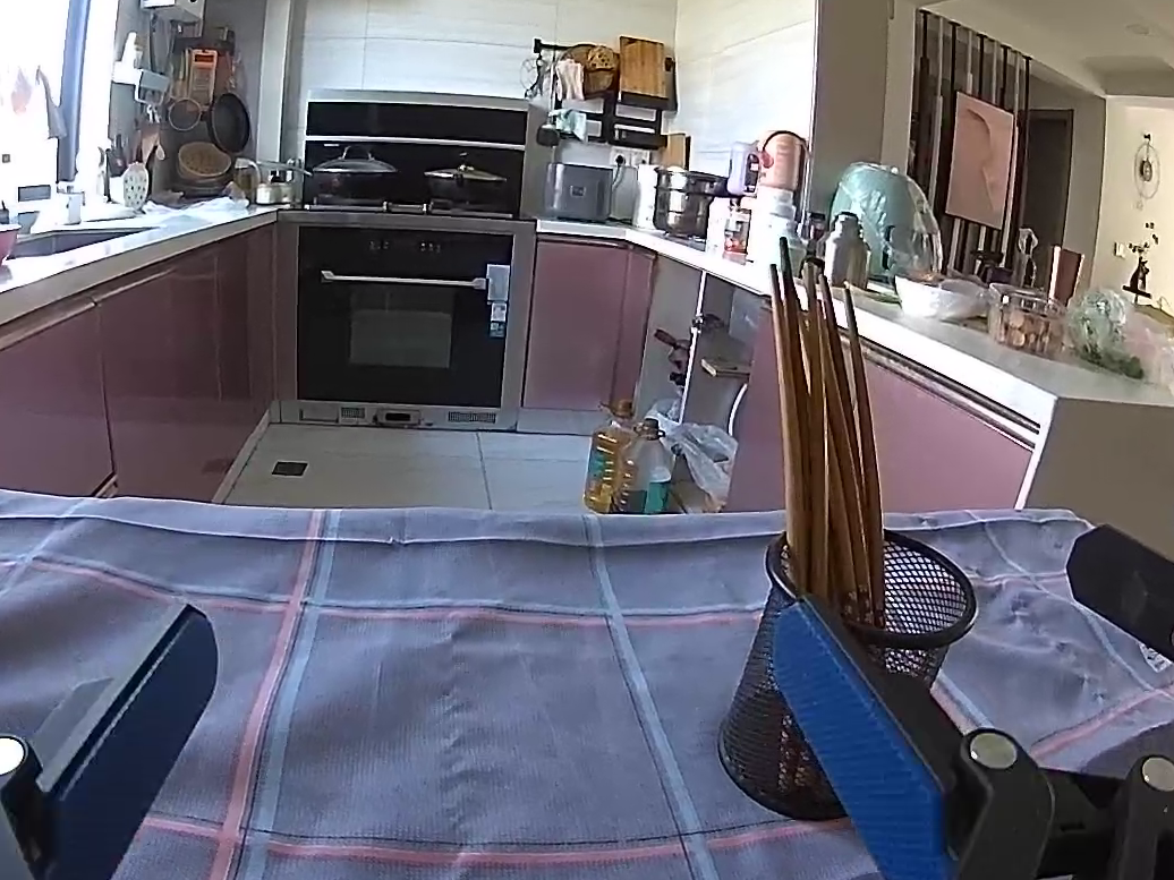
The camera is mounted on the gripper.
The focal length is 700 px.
The true width of the oven at pixel x=408, y=313 is 0.9 m.
The 3D distance between the oven at pixel x=408, y=313 and the cloth at pixel x=445, y=870 comes to 2.4 m.
The distance between the lens and the oven at pixel x=408, y=313 is 2.5 m.
The cloth at pixel x=445, y=870 is at a depth of 0.2 m.
